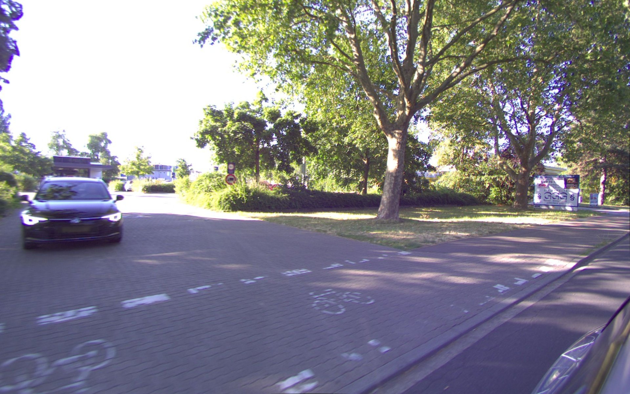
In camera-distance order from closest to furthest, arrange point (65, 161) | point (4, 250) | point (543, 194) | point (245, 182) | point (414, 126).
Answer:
point (4, 250) → point (245, 182) → point (543, 194) → point (414, 126) → point (65, 161)

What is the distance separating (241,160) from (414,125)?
87.5ft

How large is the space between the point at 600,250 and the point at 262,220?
10.6 m

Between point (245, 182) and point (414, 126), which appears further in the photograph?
point (414, 126)

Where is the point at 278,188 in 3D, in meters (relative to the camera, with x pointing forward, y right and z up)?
(19.56, -1.97, 0.28)

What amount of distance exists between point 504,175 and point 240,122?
27.8m

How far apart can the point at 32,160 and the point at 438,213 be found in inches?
1894

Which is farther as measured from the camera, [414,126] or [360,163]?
[414,126]

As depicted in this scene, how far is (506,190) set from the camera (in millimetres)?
33405

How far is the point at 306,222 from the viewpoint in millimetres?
12355

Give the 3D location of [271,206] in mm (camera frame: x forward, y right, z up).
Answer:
(18195, -2214, -700)

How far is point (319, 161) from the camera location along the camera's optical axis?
962 inches

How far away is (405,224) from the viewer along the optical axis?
509 inches

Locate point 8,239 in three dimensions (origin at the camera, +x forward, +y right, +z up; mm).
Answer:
(7456, -6918, -1008)

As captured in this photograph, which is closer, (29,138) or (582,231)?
(582,231)

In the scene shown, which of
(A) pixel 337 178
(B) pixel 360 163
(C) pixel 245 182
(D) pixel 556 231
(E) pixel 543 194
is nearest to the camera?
(D) pixel 556 231

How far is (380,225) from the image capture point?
12.5 m

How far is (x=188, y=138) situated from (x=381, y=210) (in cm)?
1188

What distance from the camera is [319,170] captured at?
24.8 m

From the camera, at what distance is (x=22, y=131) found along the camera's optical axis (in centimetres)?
4088

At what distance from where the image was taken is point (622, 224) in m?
15.6

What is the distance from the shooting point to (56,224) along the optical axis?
21.1ft

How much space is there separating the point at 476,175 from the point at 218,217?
29.3 m
